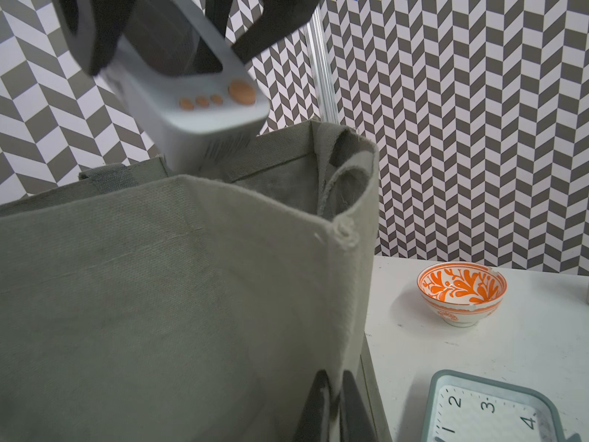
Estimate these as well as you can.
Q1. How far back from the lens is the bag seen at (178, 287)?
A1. About 13.6 centimeters

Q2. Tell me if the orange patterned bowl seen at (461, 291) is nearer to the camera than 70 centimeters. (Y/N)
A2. Y

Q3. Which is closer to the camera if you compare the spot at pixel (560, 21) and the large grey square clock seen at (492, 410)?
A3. The large grey square clock seen at (492, 410)

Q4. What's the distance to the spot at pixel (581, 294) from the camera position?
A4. About 31.8 centimeters

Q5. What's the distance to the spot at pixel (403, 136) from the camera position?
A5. About 55.4 centimeters

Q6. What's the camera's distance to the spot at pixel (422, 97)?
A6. About 50.5 centimeters

